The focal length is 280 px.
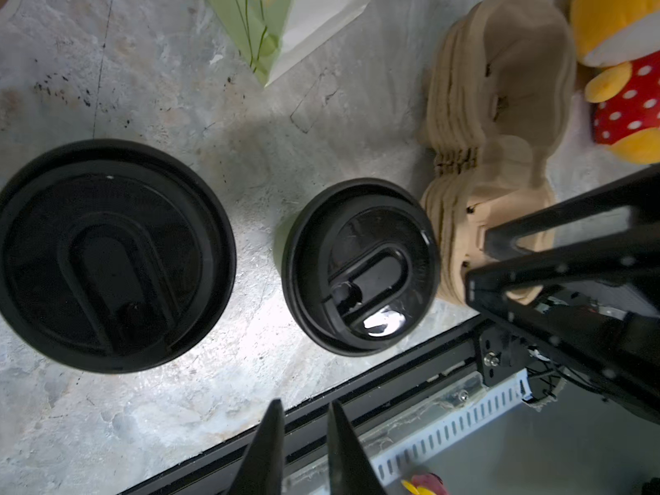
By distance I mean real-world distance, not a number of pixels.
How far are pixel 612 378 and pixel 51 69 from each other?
0.326 m

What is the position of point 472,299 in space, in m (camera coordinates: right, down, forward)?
(0.063, 0.022, 0.131)

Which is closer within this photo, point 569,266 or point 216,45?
point 569,266

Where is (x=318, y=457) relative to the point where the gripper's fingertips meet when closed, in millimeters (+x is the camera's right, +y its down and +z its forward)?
(-2, 141, 177)

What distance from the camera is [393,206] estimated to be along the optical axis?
136 mm

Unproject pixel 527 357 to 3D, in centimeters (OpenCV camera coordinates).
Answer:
(23.6, 12.5, 35.7)

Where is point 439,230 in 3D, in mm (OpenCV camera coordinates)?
(82, -11, 220)

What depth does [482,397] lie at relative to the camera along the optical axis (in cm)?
34.0

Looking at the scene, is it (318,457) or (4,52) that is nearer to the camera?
(4,52)

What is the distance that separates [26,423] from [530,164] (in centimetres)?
41.5

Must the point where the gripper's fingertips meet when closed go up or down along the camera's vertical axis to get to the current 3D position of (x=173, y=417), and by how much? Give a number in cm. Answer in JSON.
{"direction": "down", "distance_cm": 7.9}

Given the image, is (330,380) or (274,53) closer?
(274,53)

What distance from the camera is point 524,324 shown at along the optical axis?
117 millimetres

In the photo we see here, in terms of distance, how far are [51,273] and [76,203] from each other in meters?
0.024

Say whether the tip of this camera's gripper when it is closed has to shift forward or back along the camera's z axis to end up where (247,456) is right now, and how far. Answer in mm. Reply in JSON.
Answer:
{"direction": "back", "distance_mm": 27}

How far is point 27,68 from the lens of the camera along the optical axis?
6.47 inches

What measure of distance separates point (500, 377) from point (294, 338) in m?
0.259

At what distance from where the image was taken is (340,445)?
0.238 ft

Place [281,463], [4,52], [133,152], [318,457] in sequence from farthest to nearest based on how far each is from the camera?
[318,457], [4,52], [133,152], [281,463]

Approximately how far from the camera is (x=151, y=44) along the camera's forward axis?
190mm

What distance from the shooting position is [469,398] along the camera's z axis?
0.335 meters

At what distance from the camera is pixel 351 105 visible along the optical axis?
0.252m

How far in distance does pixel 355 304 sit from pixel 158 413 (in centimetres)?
19.9

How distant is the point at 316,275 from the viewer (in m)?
0.122

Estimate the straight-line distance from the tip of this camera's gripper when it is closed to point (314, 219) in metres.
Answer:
0.077

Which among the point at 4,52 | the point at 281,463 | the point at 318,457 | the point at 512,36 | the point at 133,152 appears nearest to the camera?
the point at 281,463

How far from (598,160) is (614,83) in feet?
0.320
